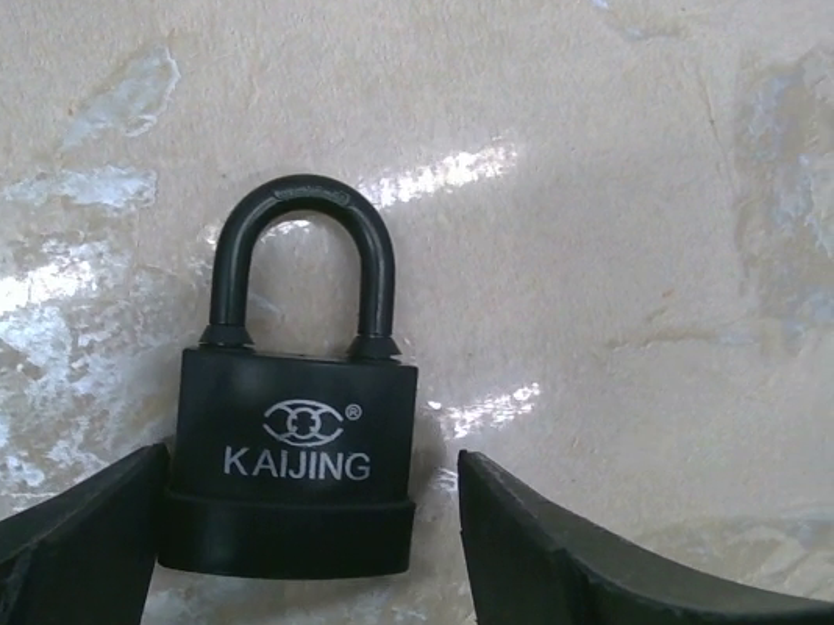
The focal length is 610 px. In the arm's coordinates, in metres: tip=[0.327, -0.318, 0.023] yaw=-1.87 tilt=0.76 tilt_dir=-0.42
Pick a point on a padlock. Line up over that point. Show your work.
Padlock: pixel (291, 461)
Going straight down, the gripper lands at: (310, 464)
Gap right in the image ≈ -0.006 m
Gap up in the image ≈ 0.006 m
Image right, in the arm's axes = (cos(yaw), sin(yaw)) = (cos(-1.87), sin(-1.87)) = (-0.295, -0.956)
Image up, in the arm's axes = (-sin(yaw), cos(yaw)) = (0.956, -0.295)
Move = gap right × image right + gap up × image up = -0.006 × (-0.295, -0.956) + 0.006 × (0.956, -0.295) = (0.008, 0.004) m
Goal = tip + move = (0.327, -0.318) + (0.008, 0.004) = (0.335, -0.314) m
Length of the move = √(0.008² + 0.004²) = 0.009 m
Already lined up (within 0.02 m)? 0.009 < 0.02, so yes
